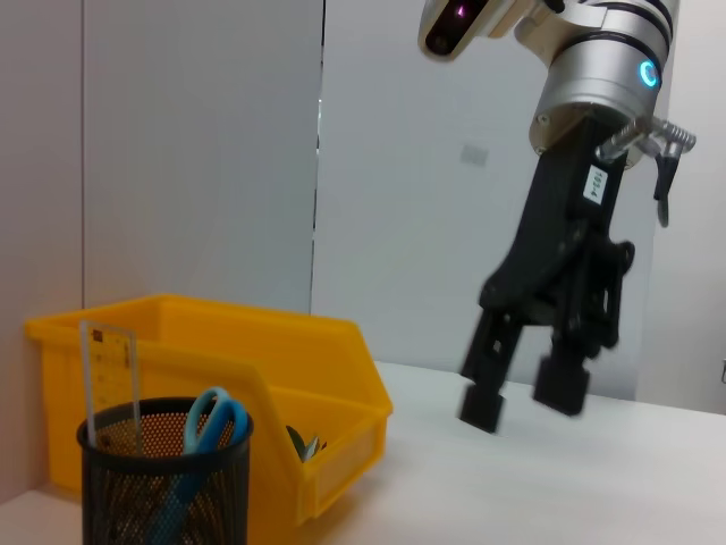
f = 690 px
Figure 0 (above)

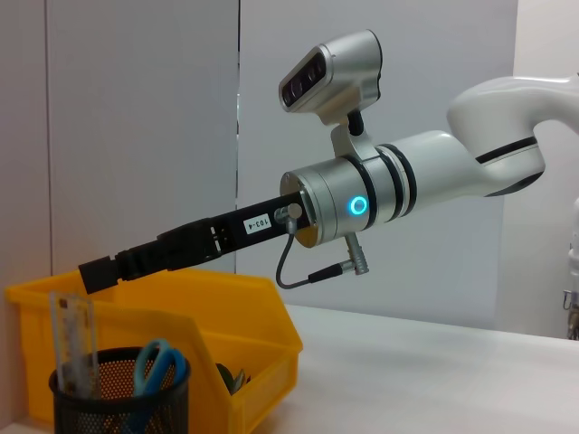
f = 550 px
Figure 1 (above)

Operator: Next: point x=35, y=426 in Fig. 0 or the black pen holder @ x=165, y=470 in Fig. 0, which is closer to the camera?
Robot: The black pen holder @ x=165, y=470 in Fig. 0
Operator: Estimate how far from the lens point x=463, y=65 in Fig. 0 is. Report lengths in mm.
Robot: Roughly 796 mm
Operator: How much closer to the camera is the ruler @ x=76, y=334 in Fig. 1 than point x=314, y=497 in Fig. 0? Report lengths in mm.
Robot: 100 mm
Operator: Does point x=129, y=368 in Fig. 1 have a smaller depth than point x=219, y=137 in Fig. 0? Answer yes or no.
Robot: Yes
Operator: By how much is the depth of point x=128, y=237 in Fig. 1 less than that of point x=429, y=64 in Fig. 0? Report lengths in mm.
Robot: 188 mm
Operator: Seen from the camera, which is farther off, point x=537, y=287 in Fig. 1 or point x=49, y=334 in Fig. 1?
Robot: Point x=537, y=287 in Fig. 1
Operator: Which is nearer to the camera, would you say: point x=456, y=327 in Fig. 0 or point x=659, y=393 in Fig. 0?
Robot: Point x=456, y=327 in Fig. 0
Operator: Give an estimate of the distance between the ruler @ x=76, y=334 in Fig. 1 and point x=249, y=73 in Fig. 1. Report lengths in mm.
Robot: Roughly 620 mm
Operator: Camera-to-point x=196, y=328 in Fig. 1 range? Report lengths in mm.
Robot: Roughly 394 mm
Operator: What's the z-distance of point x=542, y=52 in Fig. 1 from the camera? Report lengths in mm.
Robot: Roughly 2072 mm
